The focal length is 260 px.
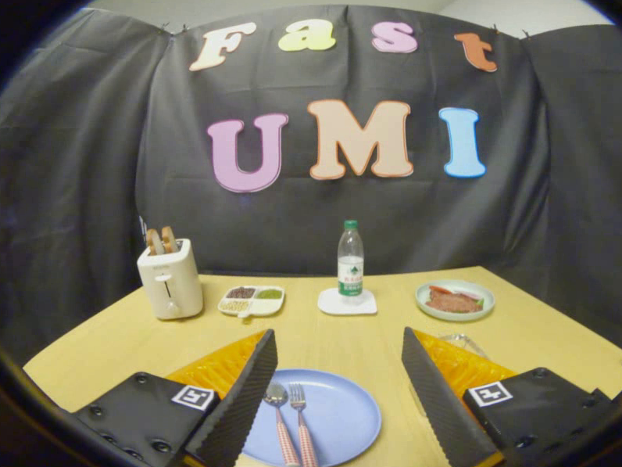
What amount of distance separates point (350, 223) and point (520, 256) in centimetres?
80.5

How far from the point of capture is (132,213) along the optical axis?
89.7cm

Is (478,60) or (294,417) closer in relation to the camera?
(294,417)

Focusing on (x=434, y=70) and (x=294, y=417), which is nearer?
(x=294, y=417)

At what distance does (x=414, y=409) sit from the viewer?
249 millimetres

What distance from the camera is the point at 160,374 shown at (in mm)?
325

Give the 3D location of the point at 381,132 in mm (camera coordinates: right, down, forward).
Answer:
(230, -392, 779)

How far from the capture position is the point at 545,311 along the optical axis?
0.395 meters

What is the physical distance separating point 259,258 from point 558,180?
1.255 m

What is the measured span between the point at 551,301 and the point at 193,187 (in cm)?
152.4

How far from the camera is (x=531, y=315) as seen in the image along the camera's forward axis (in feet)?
1.315

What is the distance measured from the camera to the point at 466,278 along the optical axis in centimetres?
68.8

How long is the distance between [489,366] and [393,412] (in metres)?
0.273

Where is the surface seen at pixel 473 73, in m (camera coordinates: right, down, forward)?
(0.634, -0.764, 0.681)

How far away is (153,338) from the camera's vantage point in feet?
1.435

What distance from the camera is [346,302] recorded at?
595 millimetres

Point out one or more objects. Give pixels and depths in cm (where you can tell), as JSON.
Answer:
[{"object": "white coaster", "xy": [347, 304], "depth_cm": 59.0}, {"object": "white toaster", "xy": [170, 280], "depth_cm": 49.6}, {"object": "wire cutlery holder", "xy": [468, 344]}, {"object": "wooden table", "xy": [338, 340], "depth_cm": 45.4}, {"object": "blue plate", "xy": [346, 418], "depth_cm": 24.6}, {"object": "divided snack dish", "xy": [250, 300], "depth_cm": 60.9}]

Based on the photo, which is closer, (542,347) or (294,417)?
(294,417)
